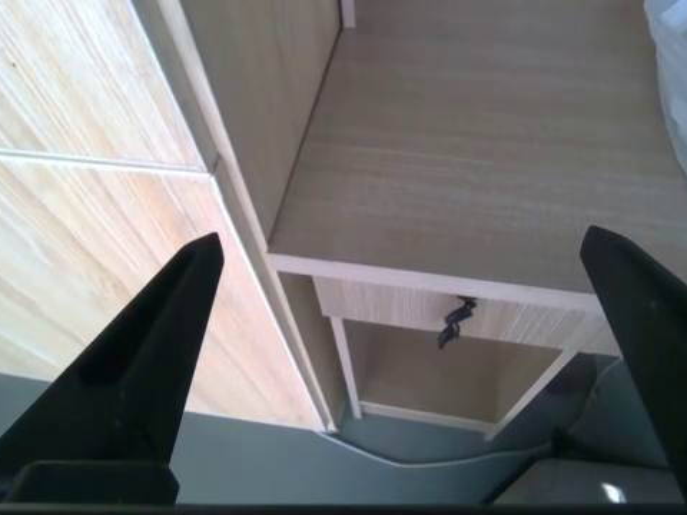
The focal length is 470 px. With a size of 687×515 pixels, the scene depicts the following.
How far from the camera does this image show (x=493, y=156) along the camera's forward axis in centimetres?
40.9

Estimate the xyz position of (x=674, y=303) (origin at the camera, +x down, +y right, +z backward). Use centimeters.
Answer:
(0.9, 6.7, -9.3)

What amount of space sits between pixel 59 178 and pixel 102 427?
0.28 metres

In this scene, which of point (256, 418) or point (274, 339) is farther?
point (256, 418)

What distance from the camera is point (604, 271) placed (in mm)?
116

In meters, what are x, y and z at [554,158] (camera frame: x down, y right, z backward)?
(-0.086, 0.184, -0.406)

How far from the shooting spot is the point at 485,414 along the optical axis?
80.9 centimetres

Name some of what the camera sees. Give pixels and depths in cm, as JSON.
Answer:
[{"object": "black drawer handle", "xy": [455, 322], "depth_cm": 38.3}]

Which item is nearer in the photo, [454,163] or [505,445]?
[454,163]

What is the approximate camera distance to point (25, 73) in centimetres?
23.6

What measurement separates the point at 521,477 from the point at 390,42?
0.77m

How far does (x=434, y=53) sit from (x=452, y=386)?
0.57m

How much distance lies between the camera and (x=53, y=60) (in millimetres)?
226

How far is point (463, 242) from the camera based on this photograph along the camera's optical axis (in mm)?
363

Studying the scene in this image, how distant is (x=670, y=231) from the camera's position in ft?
1.18

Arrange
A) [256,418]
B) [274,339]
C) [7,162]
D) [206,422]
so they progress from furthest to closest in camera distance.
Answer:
[206,422] > [256,418] > [274,339] > [7,162]

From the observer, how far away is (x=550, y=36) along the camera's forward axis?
0.50 meters

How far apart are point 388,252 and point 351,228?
0.122ft
